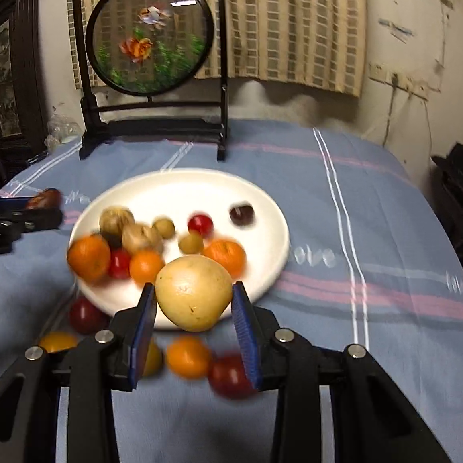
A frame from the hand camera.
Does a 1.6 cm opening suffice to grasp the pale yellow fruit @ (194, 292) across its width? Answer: No
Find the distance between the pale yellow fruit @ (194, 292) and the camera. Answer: 4.1 in
